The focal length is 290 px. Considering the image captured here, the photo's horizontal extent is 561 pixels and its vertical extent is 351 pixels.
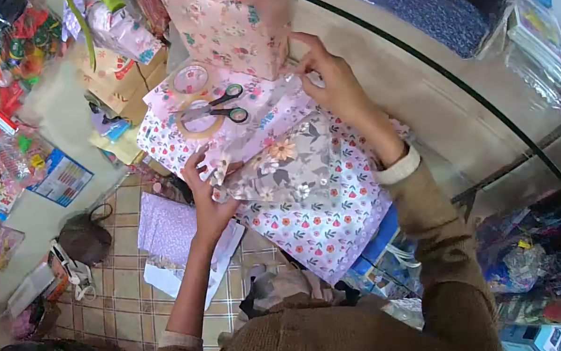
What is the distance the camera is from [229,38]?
18.96 inches

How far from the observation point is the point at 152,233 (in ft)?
4.379

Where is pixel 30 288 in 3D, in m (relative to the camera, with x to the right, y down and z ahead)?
(-1.447, 0.718, 1.132)

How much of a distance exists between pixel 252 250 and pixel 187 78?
104.6 centimetres

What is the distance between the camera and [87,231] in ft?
4.603

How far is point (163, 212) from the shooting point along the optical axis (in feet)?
4.403

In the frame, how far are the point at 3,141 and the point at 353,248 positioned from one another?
1166 mm

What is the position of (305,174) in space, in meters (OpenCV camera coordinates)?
(0.037, -0.002, 0.415)

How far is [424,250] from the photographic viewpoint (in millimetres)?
368

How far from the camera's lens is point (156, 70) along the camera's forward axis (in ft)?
3.107

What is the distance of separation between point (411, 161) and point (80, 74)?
1123 millimetres

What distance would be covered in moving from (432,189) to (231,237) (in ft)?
3.827

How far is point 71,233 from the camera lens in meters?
1.313

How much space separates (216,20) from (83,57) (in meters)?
0.724

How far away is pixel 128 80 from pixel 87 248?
106.9 centimetres

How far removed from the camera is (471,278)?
284 millimetres

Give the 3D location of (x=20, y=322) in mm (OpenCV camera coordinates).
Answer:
(-1485, 931, 1008)

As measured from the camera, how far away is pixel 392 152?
1.171 feet
